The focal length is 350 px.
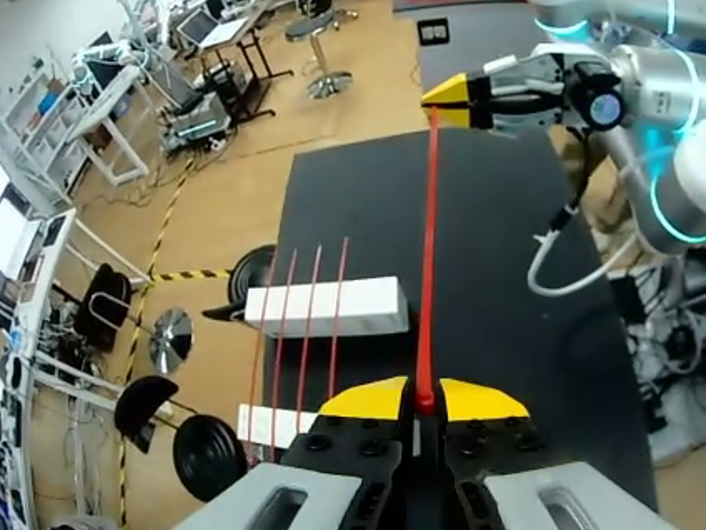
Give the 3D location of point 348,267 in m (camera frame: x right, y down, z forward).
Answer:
(-0.009, 0.005, 0.736)

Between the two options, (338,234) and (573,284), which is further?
(338,234)

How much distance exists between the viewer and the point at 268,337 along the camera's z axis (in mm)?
715

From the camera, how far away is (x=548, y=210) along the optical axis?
656 millimetres

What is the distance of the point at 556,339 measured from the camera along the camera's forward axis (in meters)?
0.538

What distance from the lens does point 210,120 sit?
2.411 metres

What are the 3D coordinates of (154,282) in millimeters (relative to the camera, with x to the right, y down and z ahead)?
(-1308, 143, 2038)

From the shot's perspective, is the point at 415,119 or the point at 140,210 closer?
the point at 415,119

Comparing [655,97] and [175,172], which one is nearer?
[655,97]

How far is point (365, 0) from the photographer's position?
3.456 meters

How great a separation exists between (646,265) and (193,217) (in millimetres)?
2537

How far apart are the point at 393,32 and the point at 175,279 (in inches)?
109.08

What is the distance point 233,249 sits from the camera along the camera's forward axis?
1.953 metres

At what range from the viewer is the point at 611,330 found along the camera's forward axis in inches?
19.89

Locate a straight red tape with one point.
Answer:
[430,250]

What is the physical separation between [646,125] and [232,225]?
208.4 cm

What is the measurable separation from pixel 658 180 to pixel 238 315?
1.055m

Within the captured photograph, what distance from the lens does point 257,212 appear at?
2039 millimetres
